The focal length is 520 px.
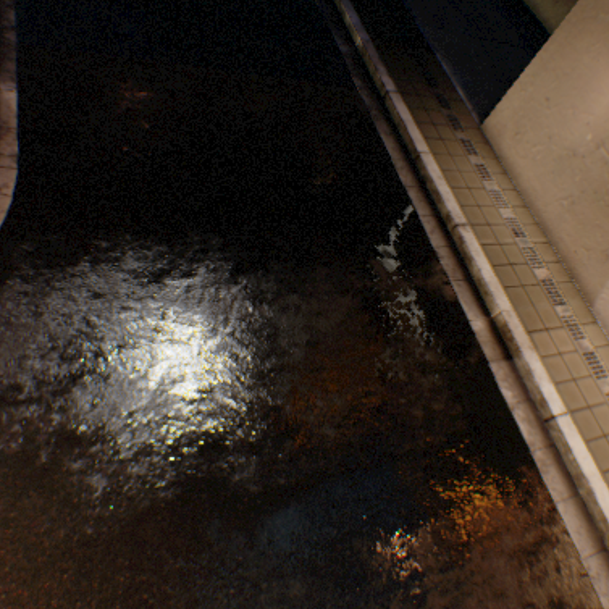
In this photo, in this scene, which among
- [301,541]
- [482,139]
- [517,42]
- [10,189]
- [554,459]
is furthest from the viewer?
[517,42]

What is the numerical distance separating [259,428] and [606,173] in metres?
5.65

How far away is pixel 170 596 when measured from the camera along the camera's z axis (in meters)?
4.03

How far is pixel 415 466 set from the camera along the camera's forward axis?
5.24 m

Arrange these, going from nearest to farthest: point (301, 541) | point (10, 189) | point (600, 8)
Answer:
1. point (301, 541)
2. point (10, 189)
3. point (600, 8)

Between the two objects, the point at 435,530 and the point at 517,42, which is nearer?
the point at 435,530

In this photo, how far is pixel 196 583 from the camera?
4.13 meters

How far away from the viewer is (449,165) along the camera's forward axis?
25.4ft

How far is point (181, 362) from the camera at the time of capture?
4954 millimetres

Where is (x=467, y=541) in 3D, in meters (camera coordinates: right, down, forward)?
(1.56, 2.24, 5.02)

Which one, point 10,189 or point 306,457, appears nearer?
point 306,457

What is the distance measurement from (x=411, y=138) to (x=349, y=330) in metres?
3.66

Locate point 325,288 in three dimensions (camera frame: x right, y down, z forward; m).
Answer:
(0.26, -0.20, 5.98)

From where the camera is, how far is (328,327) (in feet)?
18.8

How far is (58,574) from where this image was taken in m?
3.88

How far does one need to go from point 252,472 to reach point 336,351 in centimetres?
156

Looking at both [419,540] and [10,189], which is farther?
[10,189]

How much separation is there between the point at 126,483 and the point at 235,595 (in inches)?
47.2

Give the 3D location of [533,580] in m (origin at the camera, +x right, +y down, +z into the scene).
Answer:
(2.21, 2.62, 5.05)

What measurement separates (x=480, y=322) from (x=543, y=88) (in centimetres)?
385

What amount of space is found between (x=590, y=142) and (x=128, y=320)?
6389mm

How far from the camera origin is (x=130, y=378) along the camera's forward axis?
4719 mm

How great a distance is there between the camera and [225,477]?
4.58 meters
